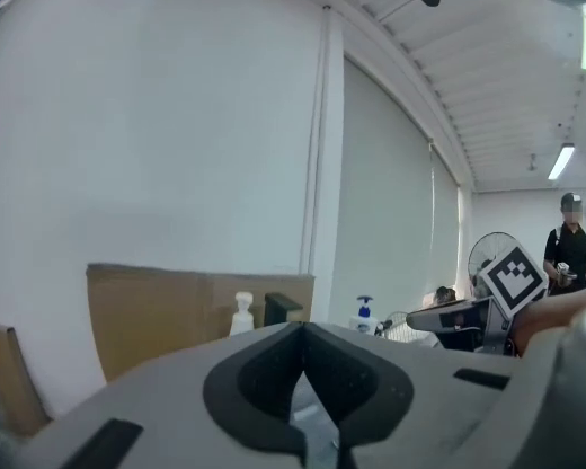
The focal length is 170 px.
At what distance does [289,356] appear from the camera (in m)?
0.09

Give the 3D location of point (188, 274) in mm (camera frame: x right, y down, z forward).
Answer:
(-249, 93, 367)

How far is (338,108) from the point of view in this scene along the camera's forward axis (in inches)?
24.02

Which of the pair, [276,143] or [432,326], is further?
[276,143]

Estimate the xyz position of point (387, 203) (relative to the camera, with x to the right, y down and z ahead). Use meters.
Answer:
(0.675, -0.229, 1.116)

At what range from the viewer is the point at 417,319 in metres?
0.19

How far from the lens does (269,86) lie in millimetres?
488

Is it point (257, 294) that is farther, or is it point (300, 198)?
point (300, 198)

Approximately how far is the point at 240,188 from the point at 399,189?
1.28m

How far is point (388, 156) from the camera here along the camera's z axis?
1148 mm

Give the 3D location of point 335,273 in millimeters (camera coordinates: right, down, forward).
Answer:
(225, 208, 874)

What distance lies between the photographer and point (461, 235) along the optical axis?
95.65 inches

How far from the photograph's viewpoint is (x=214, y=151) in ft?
1.37

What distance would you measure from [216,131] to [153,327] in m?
0.53

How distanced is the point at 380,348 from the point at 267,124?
59.9 centimetres

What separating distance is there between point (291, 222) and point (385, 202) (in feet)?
2.97

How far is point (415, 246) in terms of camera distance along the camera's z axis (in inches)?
53.66

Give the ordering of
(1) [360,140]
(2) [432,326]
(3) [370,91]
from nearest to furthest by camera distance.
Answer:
(2) [432,326], (1) [360,140], (3) [370,91]

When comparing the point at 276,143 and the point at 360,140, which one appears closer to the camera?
the point at 276,143

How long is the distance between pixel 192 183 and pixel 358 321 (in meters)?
0.56

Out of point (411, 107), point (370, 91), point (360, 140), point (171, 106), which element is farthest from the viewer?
point (411, 107)

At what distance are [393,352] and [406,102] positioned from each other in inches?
85.82

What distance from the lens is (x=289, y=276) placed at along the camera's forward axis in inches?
18.87
